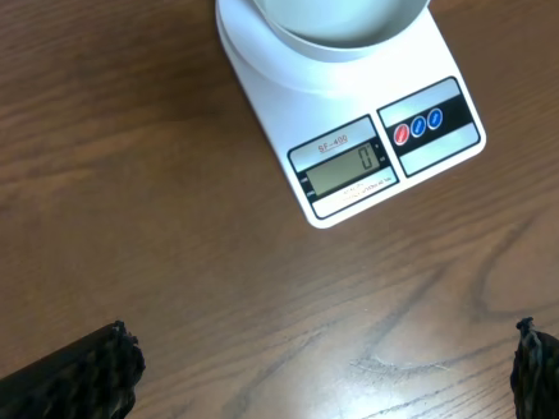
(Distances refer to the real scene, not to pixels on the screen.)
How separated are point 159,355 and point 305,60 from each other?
23.1 centimetres

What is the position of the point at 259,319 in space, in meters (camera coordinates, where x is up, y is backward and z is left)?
(-0.081, -0.309, 0.014)

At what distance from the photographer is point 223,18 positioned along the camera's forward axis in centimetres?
28.5

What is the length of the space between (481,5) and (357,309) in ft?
0.88

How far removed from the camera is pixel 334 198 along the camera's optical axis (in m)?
0.30

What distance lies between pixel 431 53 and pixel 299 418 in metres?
0.29

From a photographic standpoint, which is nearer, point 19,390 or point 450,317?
point 19,390

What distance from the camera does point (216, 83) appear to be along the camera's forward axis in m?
0.32

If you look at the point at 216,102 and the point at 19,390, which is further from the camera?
the point at 216,102

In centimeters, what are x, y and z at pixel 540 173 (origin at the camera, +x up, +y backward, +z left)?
(3.0, -31.4, -21.3)

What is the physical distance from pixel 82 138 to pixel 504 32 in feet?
1.12

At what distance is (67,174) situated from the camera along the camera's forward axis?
0.32m

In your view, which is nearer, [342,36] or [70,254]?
[342,36]

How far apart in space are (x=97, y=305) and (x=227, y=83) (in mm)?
187

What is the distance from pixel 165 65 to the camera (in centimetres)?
32.4

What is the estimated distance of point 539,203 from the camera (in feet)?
1.02

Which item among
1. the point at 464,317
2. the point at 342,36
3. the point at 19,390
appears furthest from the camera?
the point at 464,317

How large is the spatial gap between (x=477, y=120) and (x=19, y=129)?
33.8 centimetres

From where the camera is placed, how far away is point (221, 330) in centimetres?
30.9

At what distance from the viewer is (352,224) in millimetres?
313

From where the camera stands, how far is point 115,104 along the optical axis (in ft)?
1.06

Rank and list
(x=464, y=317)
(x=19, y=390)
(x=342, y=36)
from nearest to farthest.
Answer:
(x=19, y=390)
(x=342, y=36)
(x=464, y=317)

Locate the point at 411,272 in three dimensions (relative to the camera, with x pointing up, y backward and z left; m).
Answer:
(-0.049, -0.310, -0.102)
